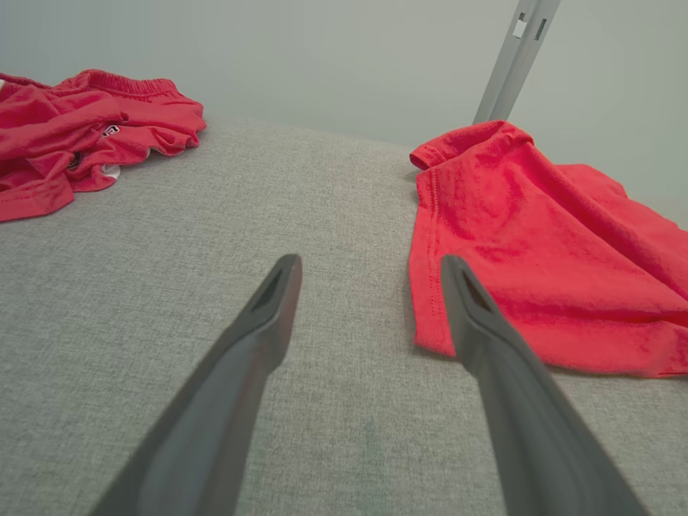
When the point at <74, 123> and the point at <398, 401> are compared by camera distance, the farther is the point at <74, 123>.
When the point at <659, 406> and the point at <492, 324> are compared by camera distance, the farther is the point at <659, 406>.
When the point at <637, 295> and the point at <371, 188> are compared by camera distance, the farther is the point at <371, 188>.
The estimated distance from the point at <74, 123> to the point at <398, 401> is 26.7 cm.
